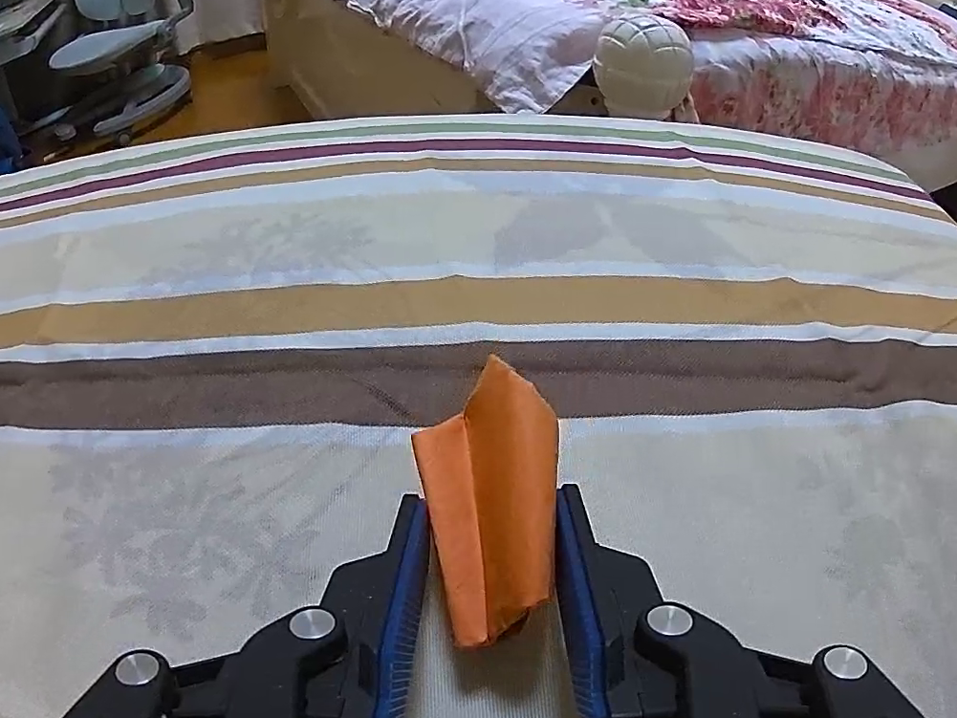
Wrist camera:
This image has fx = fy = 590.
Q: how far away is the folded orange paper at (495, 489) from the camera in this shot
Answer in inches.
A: 4.3 inches
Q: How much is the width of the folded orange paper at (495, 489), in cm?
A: 2.6 centimeters
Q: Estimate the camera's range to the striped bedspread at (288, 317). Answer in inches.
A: 7.3 inches
